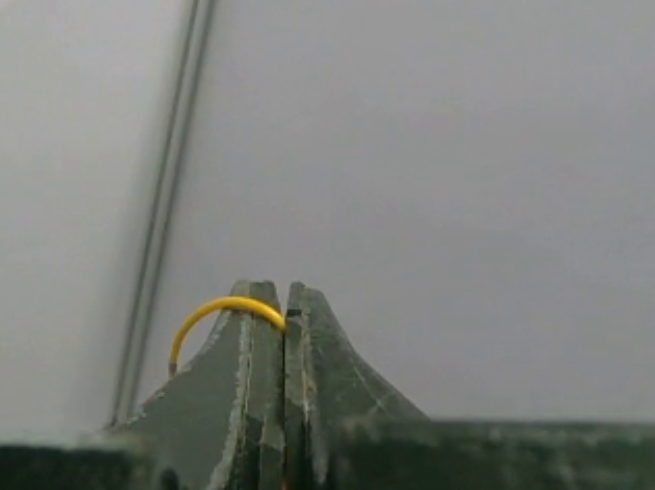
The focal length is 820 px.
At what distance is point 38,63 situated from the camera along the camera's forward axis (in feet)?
2.905

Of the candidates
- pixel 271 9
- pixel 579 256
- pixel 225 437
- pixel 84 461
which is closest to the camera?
pixel 84 461

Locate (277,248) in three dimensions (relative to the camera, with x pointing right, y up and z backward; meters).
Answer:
(-0.065, -0.003, -1.059)

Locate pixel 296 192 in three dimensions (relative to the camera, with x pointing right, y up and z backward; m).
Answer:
(-0.040, 0.068, -1.031)

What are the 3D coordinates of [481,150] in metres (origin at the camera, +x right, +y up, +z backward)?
(0.167, 0.104, -0.896)

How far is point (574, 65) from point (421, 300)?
31.5 cm

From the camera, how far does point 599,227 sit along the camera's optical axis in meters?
0.845

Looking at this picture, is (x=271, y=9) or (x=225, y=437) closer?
(x=225, y=437)

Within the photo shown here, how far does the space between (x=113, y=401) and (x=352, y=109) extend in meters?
0.609

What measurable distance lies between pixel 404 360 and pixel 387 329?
42mm

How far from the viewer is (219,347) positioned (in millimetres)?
107

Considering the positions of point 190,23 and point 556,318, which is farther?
point 190,23

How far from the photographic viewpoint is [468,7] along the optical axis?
0.876 m

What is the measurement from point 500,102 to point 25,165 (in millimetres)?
539

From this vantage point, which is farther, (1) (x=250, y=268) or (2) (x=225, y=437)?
(1) (x=250, y=268)

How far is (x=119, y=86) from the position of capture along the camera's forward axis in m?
1.005

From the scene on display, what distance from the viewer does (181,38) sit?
3.506 ft

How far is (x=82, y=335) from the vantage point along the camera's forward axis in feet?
3.705

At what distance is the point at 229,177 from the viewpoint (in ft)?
3.546

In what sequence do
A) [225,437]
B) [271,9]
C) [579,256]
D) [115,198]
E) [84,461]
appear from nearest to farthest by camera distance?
[84,461] < [225,437] < [579,256] < [271,9] < [115,198]

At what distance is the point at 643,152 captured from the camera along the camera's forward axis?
2.658 ft

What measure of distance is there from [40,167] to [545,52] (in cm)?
58.3

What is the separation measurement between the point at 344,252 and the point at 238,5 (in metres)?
0.345
